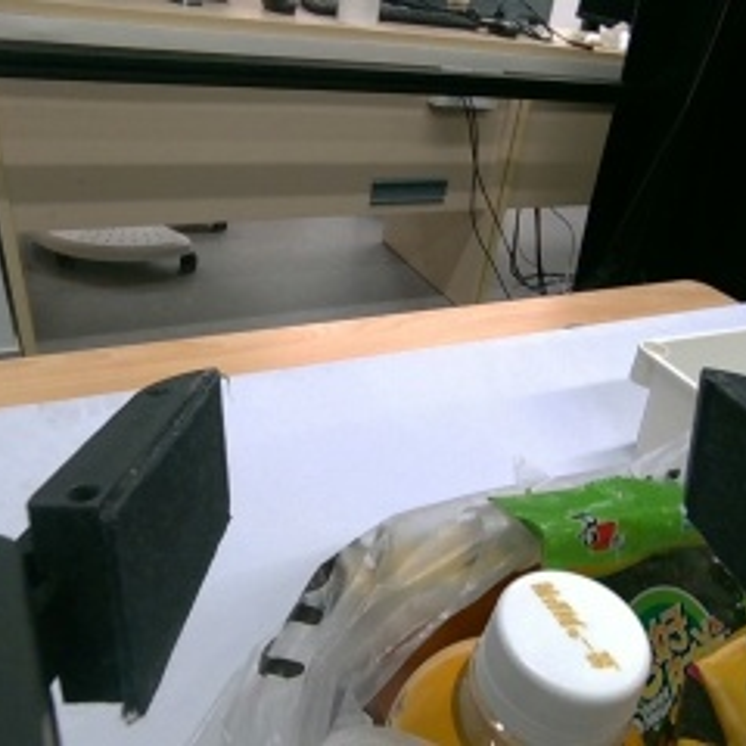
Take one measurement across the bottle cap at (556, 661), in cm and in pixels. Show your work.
Physical size ≈ 2.9 cm
Endpoints: (483, 634), (640, 693)
Size in the image = √((640 - 483)² + (693 - 634)²) = 168 px
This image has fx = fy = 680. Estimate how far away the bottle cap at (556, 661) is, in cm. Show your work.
Distance = focal length · physical size / size in the image = 680 · 2.9 / 168 = 11.7 cm
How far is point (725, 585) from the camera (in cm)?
25.7
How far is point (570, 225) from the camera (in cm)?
200.1
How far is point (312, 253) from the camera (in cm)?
215.0
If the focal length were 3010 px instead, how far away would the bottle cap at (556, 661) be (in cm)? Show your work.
Distance = focal length · physical size / size in the image = 3010 · 2.9 / 168 = 52.0 cm
